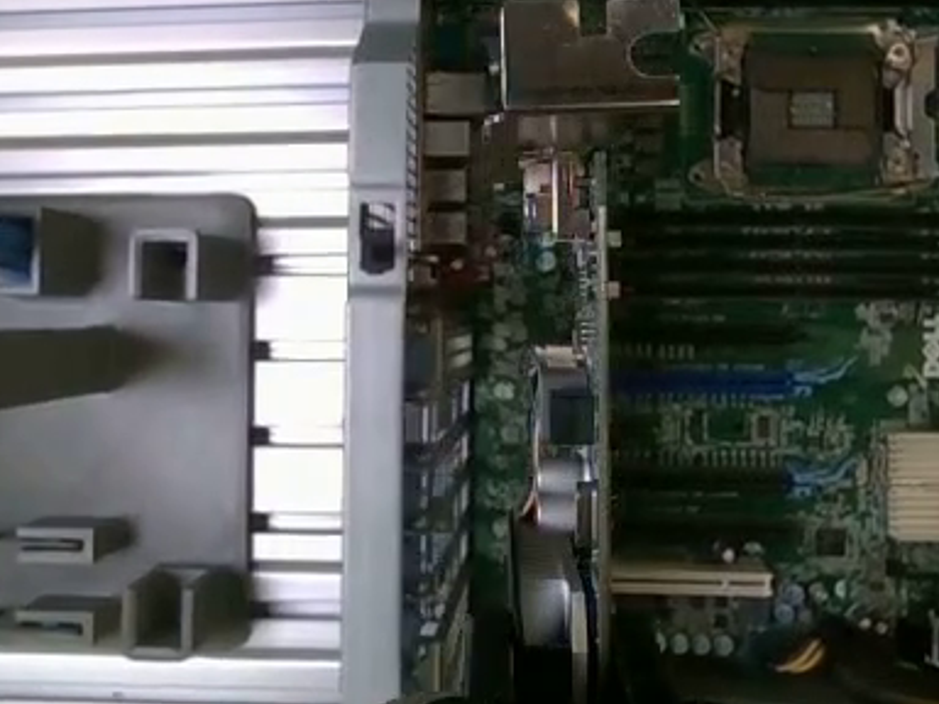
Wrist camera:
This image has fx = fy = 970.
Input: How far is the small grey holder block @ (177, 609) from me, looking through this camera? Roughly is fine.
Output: approximately 42 cm
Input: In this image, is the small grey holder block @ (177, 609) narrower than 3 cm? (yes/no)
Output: no
